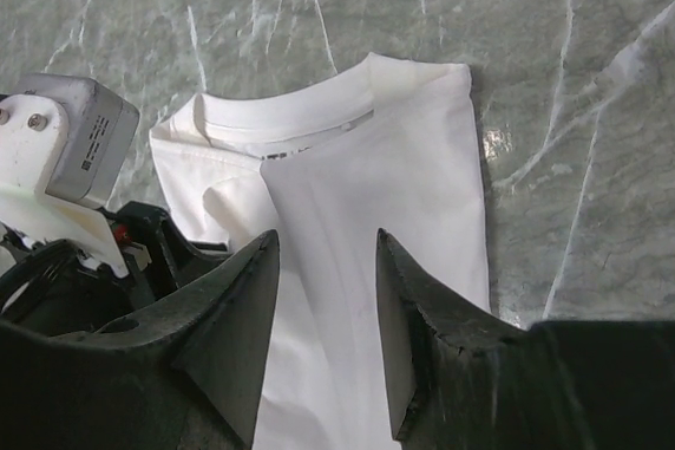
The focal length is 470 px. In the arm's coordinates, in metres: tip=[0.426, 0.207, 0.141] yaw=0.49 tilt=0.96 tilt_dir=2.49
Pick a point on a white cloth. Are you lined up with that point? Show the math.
White cloth: pixel (368, 150)
Where the gripper would land, going straight down: (452, 213)
Error right in the picture ≈ -0.047 m
Error up in the picture ≈ 0.035 m
Picture right, in the arm's axes = (cos(yaw), sin(yaw)) = (cos(0.49), sin(0.49)) = (0.882, 0.471)
Picture up, in the arm's axes = (-sin(yaw), cos(yaw)) = (-0.471, 0.882)
Move = error right × picture right + error up × picture up = -0.047 × (0.882, 0.471) + 0.035 × (-0.471, 0.882) = (-0.058, 0.009) m
Target = tip + move = (0.426, 0.207) + (-0.058, 0.009) = (0.368, 0.216) m
Length of the move = √((-0.058)² + 0.009²) = 0.059 m
Lined up (within 0.02 m)? 0.059 ≥ 0.02, so no
